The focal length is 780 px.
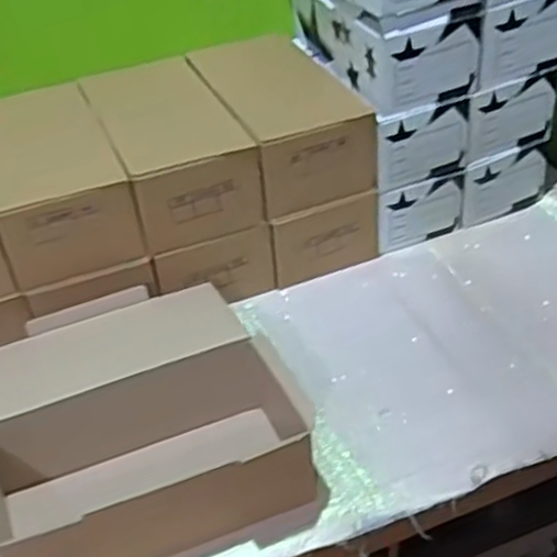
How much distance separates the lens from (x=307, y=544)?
678 millimetres

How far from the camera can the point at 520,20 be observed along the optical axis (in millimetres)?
908

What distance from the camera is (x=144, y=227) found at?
86.0 centimetres

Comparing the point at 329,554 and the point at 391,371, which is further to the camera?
the point at 391,371

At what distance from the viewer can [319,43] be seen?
1042 mm

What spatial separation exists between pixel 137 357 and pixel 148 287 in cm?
13.0

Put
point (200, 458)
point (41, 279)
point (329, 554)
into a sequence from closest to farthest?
point (329, 554)
point (200, 458)
point (41, 279)

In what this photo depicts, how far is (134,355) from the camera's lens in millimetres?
785

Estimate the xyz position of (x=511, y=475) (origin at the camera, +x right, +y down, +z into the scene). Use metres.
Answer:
(0.225, 0.191, 0.737)

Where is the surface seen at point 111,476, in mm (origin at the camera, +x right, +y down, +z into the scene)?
(-169, 201, 770)

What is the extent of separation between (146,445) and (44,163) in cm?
32.6

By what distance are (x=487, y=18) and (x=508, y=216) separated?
25.0 centimetres

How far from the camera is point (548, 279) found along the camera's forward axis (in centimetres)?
93.0

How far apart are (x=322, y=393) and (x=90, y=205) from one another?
311mm

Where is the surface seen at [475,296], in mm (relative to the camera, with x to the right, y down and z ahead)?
(234, 24, 937)

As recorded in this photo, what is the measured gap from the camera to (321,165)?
91.2 cm

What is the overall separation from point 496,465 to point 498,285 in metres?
0.274

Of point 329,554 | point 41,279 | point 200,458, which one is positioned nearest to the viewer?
point 329,554

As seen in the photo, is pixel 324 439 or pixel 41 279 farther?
pixel 41 279

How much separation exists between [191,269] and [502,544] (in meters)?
0.644

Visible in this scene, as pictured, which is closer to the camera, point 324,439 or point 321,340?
point 324,439

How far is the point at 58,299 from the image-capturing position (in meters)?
0.867

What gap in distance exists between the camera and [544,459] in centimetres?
73.8
